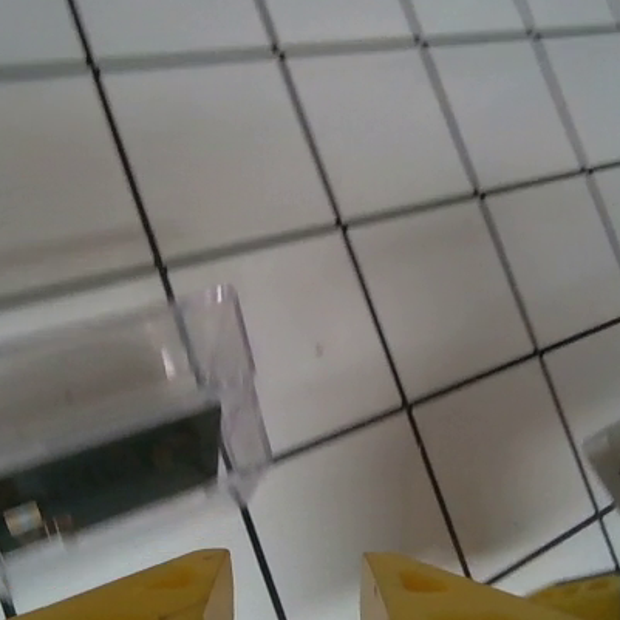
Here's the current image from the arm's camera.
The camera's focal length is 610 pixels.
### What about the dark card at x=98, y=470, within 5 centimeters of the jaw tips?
no

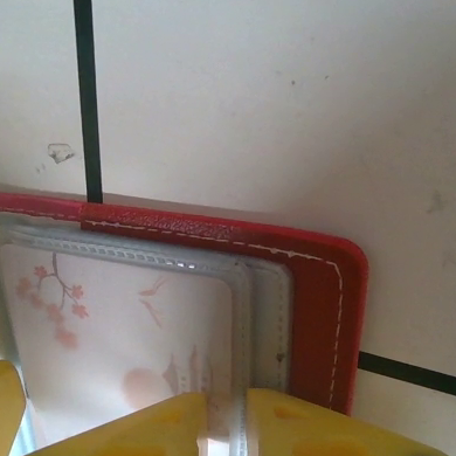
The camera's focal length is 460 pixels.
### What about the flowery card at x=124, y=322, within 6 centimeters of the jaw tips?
yes

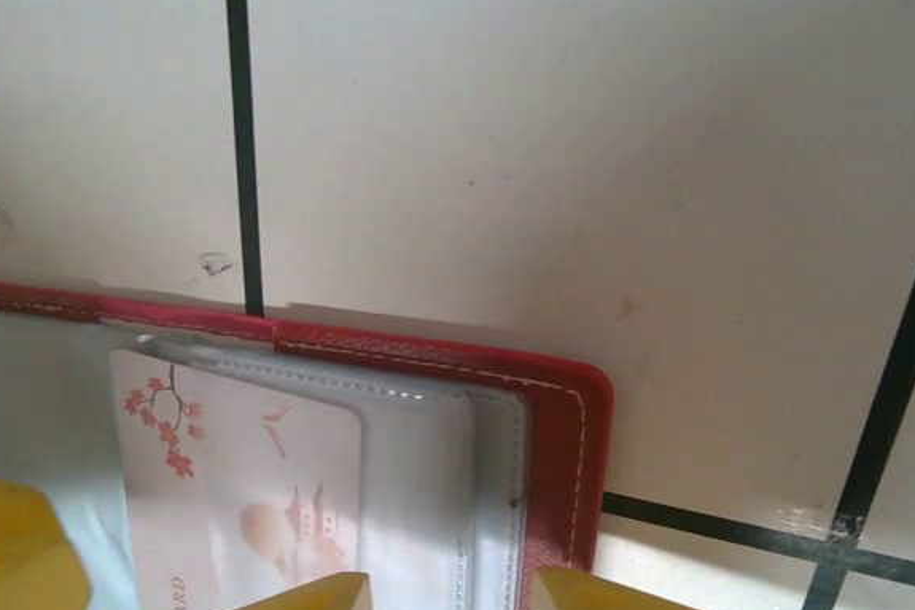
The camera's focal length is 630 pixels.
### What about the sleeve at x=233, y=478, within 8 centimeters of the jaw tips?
yes

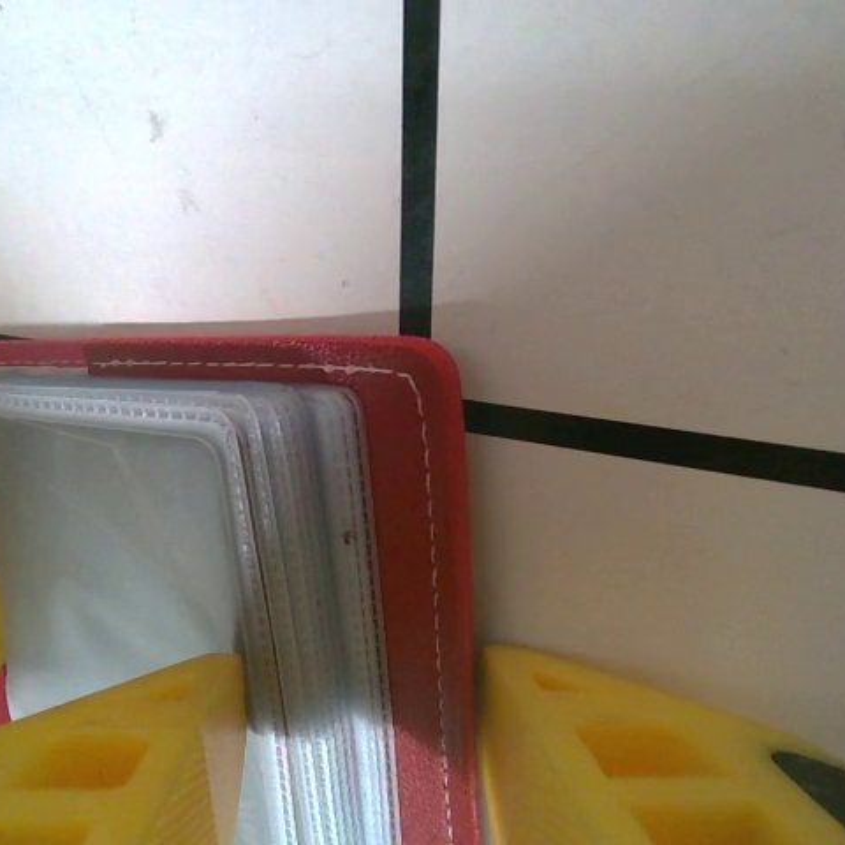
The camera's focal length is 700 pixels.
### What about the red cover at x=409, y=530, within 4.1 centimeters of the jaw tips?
yes

